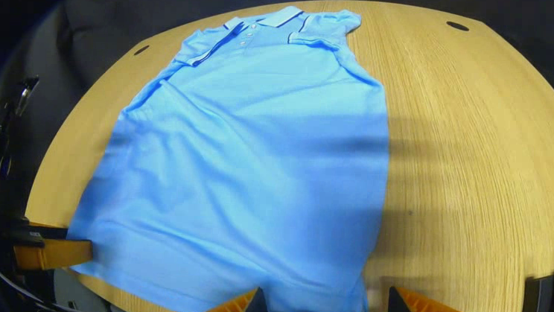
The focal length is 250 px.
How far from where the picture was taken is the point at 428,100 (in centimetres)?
20.9

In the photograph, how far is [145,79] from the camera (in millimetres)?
392

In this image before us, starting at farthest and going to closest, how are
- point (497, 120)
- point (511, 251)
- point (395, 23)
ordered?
point (395, 23) > point (497, 120) > point (511, 251)

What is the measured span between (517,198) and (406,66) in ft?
0.715

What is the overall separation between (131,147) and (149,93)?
0.111m

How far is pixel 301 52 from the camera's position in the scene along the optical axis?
0.296m

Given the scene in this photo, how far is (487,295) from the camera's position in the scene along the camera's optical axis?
0.091 m

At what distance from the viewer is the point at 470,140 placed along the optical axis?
0.558 feet

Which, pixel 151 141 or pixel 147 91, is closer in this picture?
pixel 151 141

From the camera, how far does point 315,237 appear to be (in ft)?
0.495

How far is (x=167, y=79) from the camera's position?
0.330m

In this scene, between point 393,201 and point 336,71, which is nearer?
point 393,201

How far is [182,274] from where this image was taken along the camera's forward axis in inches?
6.12

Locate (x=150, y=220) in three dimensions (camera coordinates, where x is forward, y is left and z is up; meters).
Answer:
(0.189, 0.118, -0.060)

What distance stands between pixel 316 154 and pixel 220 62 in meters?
0.237

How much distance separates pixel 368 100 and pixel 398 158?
76 mm

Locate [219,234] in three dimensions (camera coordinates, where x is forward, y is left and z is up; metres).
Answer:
(0.168, 0.046, -0.065)

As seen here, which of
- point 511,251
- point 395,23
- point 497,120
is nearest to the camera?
point 511,251

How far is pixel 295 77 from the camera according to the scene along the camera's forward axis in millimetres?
263

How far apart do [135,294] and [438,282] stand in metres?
0.251

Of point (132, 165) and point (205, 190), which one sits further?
point (132, 165)

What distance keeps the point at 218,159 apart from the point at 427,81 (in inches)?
9.81

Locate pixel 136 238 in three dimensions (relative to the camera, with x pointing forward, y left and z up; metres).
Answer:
(0.181, 0.135, -0.078)
